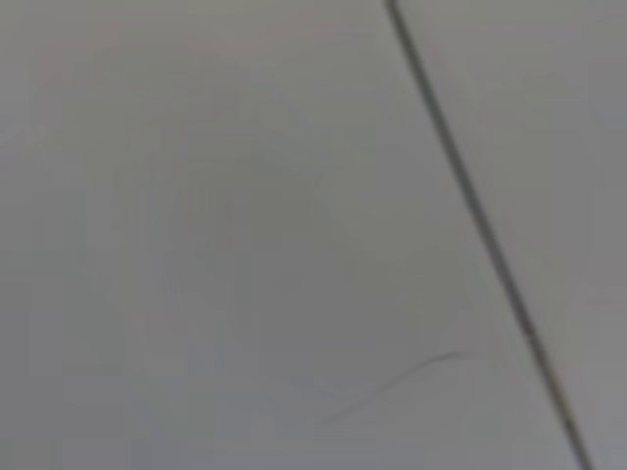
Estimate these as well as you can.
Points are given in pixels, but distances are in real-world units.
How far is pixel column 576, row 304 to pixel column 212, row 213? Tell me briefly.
Around 0.178 m.
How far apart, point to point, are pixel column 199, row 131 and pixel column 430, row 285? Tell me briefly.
0.136 m or so.
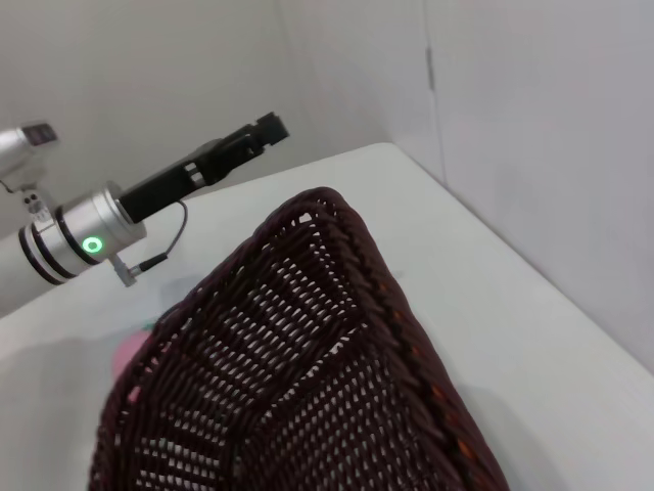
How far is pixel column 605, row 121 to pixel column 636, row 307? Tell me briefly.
Around 0.147 m.
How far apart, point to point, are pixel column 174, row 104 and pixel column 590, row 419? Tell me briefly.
1.000 m or so.
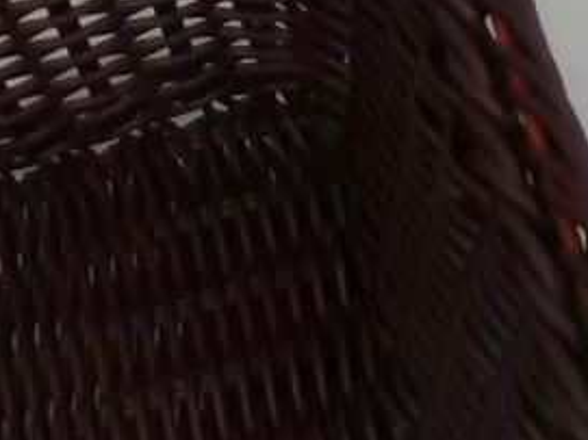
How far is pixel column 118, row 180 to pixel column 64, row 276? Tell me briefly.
Around 0.029 m.
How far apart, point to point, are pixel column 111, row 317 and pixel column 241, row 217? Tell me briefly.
0.040 m or so.
